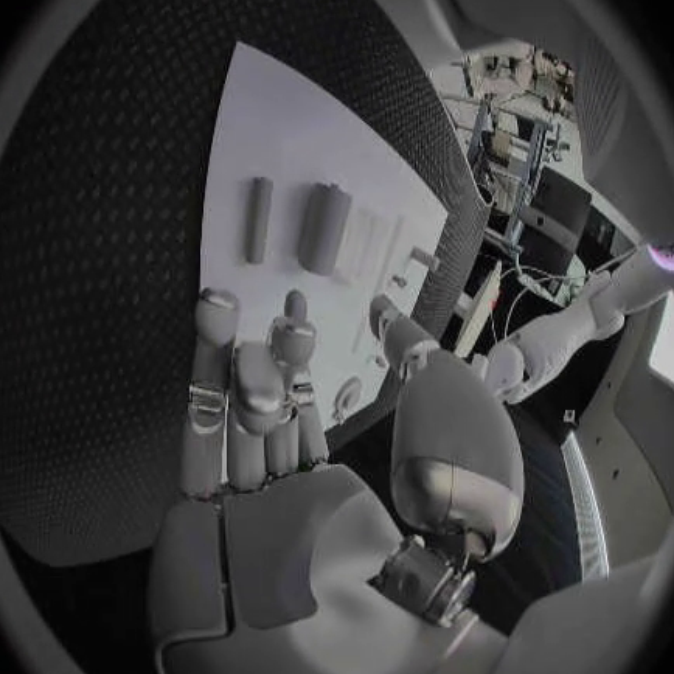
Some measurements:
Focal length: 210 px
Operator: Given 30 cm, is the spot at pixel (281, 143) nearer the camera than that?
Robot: yes
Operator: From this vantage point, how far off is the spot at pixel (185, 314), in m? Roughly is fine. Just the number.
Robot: 0.14
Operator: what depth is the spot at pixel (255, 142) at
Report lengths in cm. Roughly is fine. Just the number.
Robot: 11
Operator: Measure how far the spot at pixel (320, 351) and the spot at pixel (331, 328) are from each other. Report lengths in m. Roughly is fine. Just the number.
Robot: 0.03
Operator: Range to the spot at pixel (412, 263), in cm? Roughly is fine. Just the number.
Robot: 32
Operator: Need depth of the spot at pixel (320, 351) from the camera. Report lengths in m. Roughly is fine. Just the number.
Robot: 0.27
